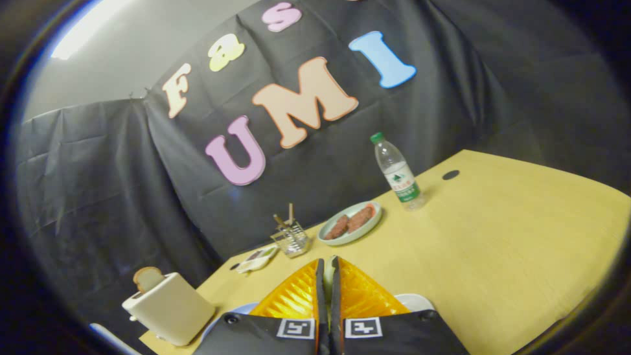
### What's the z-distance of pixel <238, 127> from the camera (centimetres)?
Roughly 93.9 cm from the viewpoint.

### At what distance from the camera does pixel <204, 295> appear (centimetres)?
About 57.6 cm.

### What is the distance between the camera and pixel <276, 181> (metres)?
Roughly 0.940 m.

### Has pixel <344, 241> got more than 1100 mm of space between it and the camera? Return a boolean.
false

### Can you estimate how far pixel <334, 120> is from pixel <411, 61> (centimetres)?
Roughly 44.9 cm.

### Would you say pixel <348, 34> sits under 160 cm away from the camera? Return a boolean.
true

